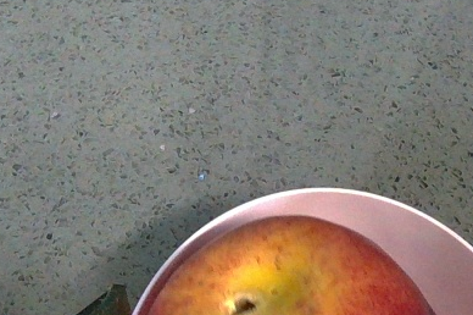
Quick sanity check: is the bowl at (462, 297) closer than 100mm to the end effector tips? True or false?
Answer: True.
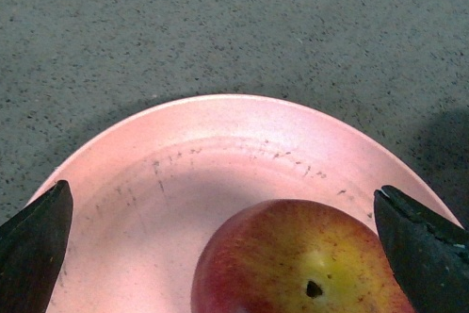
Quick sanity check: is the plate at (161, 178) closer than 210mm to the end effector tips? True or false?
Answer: True.
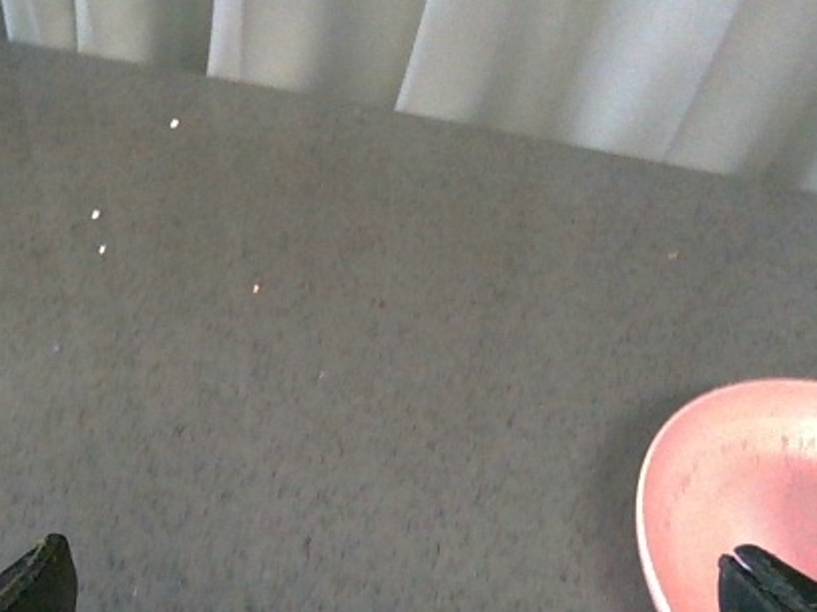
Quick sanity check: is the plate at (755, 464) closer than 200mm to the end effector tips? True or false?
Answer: False.
